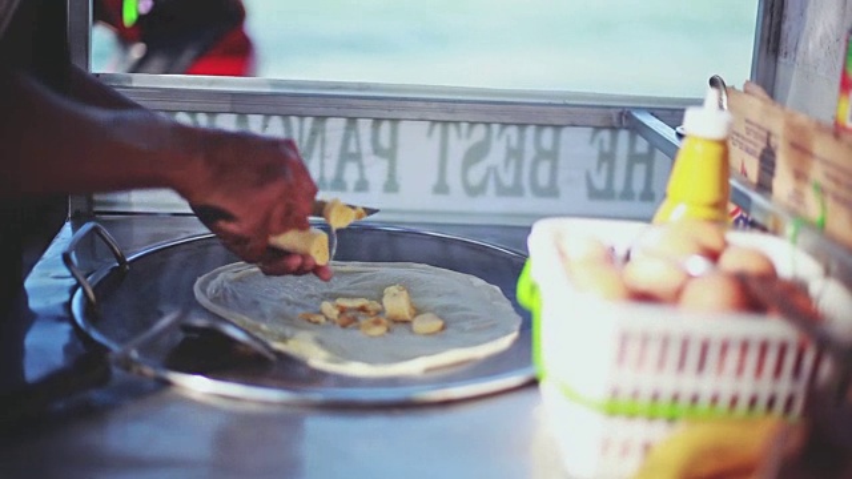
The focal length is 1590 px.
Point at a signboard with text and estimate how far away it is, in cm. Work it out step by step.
Pixel: (454, 169)
Opposite edges: (99, 197), (666, 177)
Apparent span = sqrt((666 - 99)**2 + (197 - 177)**2) = 567 px
True span ~ 74.0 cm
Depth = focal length * true span / apparent span = 1590 * 74.0 / 567 = 207.5 cm
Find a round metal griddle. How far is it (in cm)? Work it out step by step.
Pixel: (286, 375)
Opposite edges: (75, 316), (530, 331)
Apparent span = sqrt((530 - 75)**2 + (331 - 316)**2) = 455 px
True span ~ 45.3 cm
Depth = focal length * true span / apparent span = 1590 * 45.3 / 455 = 158.3 cm
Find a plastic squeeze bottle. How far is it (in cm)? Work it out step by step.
Pixel: (700, 166)
Opposite edges: (690, 218), (715, 89)
Apparent span = sqrt((715 - 690)**2 + (218 - 89)**2) = 131 px
True span ~ 12.1 cm
Depth = focal length * true span / apparent span = 1590 * 12.1 / 131 = 146.9 cm
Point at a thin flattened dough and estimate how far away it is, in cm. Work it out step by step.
Pixel: (352, 347)
Opposite edges: (197, 300), (519, 326)
Apparent span = sqrt((519 - 197)**2 + (326 - 300)**2) = 323 px
True span ~ 34.1 cm
Depth = focal length * true span / apparent span = 1590 * 34.1 / 323 = 167.9 cm
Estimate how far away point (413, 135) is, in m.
2.052
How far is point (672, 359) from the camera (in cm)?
124.3
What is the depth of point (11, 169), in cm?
139.0
